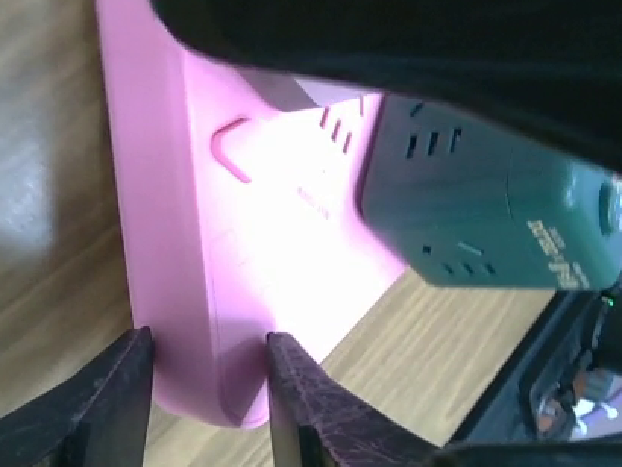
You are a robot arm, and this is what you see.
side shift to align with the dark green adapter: Right 6.7 centimeters
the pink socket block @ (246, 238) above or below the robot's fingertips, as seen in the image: Above
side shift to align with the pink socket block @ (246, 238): Right 0.9 centimeters
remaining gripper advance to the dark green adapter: 2.7 centimeters
